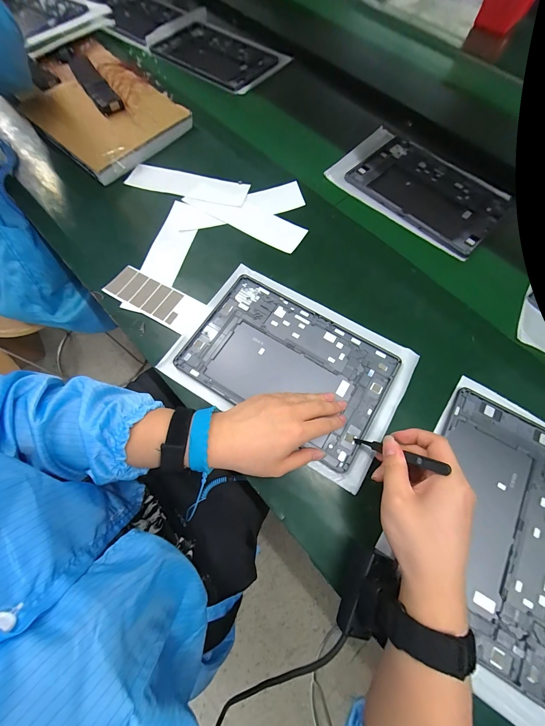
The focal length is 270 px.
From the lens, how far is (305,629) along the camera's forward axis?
0.82m

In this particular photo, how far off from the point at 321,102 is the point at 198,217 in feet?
1.66

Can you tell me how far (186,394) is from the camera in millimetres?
341

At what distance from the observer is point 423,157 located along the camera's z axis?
50.8cm

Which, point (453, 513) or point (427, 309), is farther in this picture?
point (427, 309)

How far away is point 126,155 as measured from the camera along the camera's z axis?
45.9cm

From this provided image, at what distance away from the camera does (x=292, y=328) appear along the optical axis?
37.0 centimetres

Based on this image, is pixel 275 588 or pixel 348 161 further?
pixel 275 588

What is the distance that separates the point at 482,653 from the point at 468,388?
0.27m

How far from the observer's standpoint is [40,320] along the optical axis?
61.6 centimetres

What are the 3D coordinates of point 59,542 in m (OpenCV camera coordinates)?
(-0.153, 0.129, 0.191)

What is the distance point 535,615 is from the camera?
26.6 centimetres

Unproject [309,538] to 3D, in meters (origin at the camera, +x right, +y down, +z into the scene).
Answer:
(0.040, 0.192, 0.290)

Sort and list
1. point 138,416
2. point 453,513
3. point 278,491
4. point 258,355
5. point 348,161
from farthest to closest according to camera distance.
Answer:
point 348,161
point 258,355
point 278,491
point 138,416
point 453,513

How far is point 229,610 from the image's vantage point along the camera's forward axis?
1.266 feet

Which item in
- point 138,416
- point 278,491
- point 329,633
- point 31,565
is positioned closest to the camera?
point 31,565

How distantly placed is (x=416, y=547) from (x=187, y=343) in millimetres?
322

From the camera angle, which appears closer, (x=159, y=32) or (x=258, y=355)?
(x=258, y=355)

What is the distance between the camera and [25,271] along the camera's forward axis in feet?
1.72

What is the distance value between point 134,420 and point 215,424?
0.08 metres

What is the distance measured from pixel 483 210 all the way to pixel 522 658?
1.981ft

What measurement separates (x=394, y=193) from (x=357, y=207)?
68 mm

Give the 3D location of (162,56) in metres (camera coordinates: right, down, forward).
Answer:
(-0.262, -0.732, 0.632)
